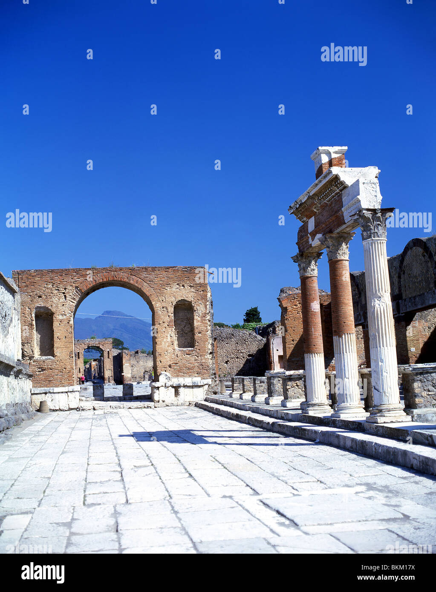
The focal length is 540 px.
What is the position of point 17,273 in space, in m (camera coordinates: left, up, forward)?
(7.45, 0.83, 20.16)

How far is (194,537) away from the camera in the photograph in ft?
11.9

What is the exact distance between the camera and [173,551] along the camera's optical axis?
11.0 feet

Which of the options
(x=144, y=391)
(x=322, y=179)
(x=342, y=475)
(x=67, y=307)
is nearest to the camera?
(x=342, y=475)

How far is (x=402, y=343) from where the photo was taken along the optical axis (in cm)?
2009

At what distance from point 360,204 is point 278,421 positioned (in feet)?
14.3

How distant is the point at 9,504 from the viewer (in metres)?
4.93

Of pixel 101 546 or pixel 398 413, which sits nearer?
pixel 101 546

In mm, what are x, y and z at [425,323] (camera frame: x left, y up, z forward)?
(-7989, -1040, 20859)

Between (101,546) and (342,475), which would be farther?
(342,475)

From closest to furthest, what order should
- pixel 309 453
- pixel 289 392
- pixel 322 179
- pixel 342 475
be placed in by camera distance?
pixel 342 475 < pixel 309 453 < pixel 322 179 < pixel 289 392

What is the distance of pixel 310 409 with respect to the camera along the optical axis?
10281 millimetres

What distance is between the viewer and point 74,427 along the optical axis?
13.3 metres

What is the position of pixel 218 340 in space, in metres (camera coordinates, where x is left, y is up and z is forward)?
(-0.03, -2.77, 34.16)

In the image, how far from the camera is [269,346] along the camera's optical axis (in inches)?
1223

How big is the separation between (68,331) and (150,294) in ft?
10.9

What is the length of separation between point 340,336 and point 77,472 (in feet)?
16.5

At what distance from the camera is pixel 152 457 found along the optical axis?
25.0ft

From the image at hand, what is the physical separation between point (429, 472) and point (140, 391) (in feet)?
77.0

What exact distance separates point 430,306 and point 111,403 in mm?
11698

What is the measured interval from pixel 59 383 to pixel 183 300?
219 inches

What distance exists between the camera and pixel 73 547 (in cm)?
354

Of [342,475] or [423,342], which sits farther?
[423,342]
